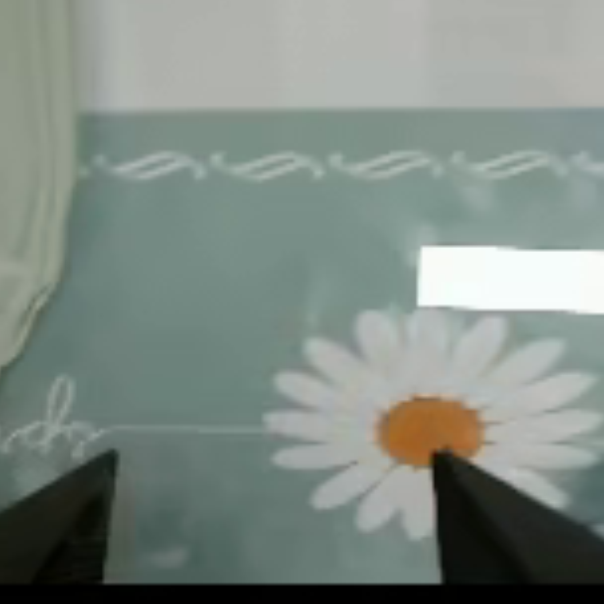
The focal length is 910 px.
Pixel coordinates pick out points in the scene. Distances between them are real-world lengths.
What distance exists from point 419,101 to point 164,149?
8.3cm

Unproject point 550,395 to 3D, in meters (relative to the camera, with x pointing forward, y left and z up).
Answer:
(0.356, -0.096, -0.036)

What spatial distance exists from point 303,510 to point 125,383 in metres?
0.100

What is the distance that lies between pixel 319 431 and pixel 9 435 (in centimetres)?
12.7

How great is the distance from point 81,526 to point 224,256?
0.549 feet

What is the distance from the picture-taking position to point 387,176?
0.996ft

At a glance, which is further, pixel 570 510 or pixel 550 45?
pixel 570 510

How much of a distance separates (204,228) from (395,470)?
13.6cm

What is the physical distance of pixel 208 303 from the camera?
13.08 inches

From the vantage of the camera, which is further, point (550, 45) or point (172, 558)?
point (172, 558)

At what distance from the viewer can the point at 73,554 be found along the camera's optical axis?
0.161 m

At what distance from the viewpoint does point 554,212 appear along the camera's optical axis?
31.4 centimetres

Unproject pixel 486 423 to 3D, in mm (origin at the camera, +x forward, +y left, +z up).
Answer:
(363, -73, -48)

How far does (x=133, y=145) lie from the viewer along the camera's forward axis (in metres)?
0.294

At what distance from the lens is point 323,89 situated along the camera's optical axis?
0.285 metres

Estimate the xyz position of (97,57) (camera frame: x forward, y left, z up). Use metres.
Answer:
(0.276, 0.063, 0.075)

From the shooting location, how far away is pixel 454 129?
0.967 feet

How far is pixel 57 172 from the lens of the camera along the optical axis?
299 millimetres

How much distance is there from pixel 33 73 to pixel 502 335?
0.620 ft

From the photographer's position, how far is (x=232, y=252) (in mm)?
320
